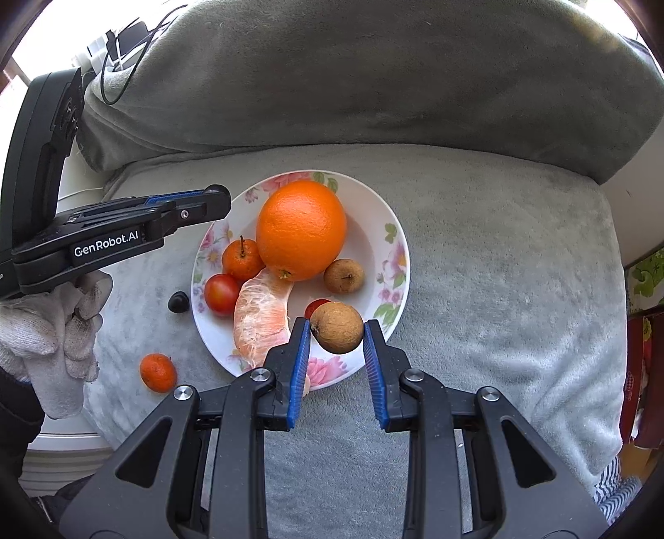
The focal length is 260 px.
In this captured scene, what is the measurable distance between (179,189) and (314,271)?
253 mm

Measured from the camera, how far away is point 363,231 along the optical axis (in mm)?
197

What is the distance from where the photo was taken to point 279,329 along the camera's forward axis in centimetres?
16.2

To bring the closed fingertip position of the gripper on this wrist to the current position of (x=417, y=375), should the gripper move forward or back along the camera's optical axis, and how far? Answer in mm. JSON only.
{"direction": "back", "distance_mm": 52}

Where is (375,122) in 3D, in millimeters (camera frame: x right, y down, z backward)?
(42, -140, -227)

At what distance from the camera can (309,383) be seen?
0.477ft

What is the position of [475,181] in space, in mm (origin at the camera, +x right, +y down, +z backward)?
(137, -77, -209)

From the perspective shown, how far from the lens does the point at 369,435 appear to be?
156mm

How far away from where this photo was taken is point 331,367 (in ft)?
0.521

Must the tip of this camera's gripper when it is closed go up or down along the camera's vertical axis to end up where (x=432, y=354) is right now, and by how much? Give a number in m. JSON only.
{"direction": "down", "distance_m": 0.032}

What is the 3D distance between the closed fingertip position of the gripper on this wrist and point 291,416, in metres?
0.066

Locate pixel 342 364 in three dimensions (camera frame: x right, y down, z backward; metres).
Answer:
(0.006, 0.067, -0.158)

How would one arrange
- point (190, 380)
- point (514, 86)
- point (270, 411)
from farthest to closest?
point (190, 380)
point (514, 86)
point (270, 411)

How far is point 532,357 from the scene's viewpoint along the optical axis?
0.484ft

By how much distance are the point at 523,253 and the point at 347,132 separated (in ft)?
0.682

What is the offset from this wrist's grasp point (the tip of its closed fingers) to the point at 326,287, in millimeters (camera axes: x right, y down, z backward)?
(-6, -18, -60)

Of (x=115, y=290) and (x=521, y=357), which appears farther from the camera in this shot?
(x=115, y=290)

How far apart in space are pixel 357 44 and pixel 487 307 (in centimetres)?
22.9

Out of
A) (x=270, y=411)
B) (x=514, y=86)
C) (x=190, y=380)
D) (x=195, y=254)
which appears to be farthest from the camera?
(x=195, y=254)

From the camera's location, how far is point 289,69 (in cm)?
16.8

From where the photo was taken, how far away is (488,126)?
0.188 metres

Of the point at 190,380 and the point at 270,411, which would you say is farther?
the point at 190,380

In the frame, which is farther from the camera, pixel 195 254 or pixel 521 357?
pixel 195 254

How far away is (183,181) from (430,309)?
335mm

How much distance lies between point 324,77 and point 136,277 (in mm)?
319

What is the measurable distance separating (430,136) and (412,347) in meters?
0.202

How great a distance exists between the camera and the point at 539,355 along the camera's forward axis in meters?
0.146
